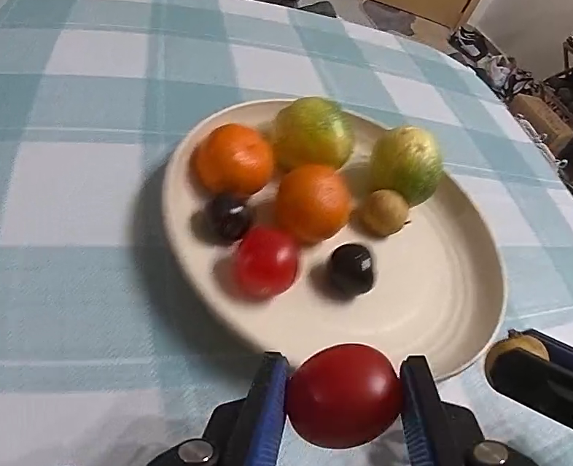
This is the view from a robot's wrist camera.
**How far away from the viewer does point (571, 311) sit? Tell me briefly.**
Approximately 0.319 meters.

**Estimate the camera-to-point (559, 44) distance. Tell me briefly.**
The camera is 1.940 meters from point (559, 44).

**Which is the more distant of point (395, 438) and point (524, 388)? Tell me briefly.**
Point (395, 438) is further away.

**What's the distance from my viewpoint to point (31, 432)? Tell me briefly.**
0.156 meters from the camera.

